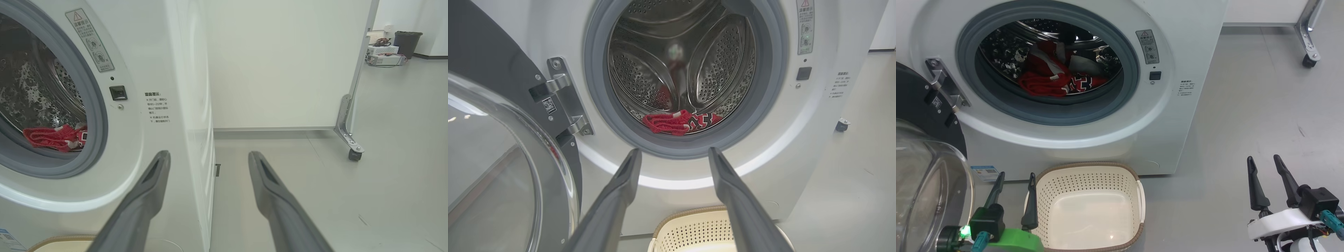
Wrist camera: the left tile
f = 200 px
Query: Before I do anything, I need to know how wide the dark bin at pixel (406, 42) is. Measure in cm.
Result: 21.6 centimetres.
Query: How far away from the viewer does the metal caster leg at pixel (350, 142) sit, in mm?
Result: 805 millimetres.
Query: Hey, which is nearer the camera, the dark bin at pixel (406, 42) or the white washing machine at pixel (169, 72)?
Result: The white washing machine.
